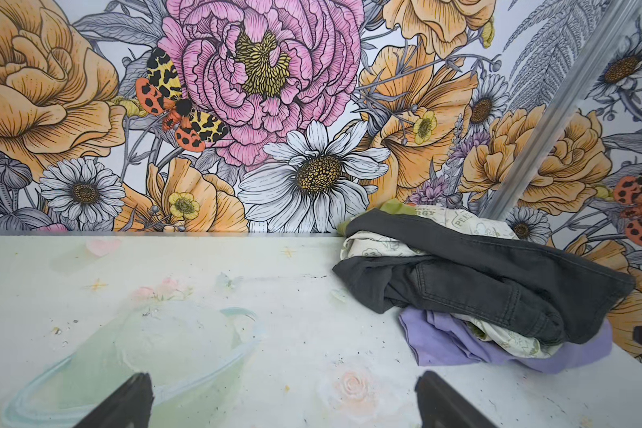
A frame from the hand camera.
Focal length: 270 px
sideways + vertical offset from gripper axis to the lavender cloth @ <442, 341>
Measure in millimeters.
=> right 252, down 248
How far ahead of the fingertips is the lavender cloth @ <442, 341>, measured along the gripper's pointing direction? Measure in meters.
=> 0.25
